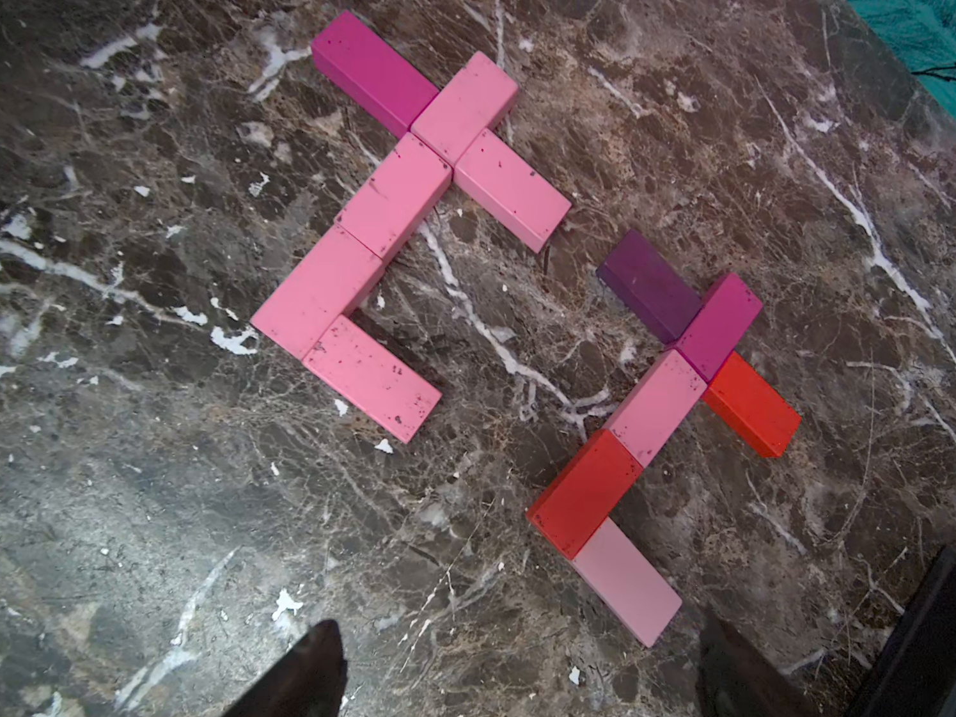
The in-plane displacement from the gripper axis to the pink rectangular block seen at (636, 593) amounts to 6.0 centimetres right and 9.9 centimetres down.
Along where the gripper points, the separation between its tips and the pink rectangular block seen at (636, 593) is 9.6 centimetres.
